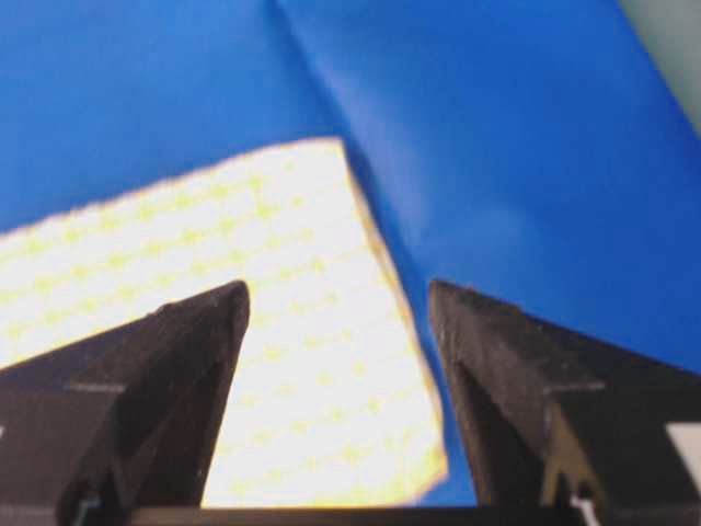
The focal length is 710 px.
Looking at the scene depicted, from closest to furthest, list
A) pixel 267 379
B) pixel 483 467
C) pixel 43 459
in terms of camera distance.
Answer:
pixel 43 459 → pixel 483 467 → pixel 267 379

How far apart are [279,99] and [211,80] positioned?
0.029 meters

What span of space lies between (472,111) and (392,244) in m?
0.064

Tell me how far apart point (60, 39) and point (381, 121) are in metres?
0.139

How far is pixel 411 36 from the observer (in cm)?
29.2

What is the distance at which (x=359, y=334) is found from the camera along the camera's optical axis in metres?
0.259

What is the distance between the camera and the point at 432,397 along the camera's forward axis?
252mm

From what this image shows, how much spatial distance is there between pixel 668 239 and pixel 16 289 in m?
0.245

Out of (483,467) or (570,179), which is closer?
(483,467)

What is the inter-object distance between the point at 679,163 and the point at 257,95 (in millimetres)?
166

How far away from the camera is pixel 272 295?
26.5 centimetres

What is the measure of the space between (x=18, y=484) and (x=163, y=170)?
0.222m

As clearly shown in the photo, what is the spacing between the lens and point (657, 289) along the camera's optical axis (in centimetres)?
25.8

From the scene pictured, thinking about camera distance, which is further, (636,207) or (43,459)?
(636,207)

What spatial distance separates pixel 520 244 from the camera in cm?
26.5

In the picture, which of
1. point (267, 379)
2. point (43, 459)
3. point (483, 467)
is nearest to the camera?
point (43, 459)

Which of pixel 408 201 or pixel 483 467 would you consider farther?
pixel 408 201

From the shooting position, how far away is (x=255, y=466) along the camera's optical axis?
249mm

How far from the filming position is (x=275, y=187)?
0.276 metres

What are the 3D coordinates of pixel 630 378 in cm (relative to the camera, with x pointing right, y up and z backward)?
(3.6, -1.3, -9.1)

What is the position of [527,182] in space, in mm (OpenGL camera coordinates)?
(69, 35, -272)

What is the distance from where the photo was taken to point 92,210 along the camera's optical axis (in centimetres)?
27.6

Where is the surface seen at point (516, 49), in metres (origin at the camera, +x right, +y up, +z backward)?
(0.069, 0.090, -0.288)
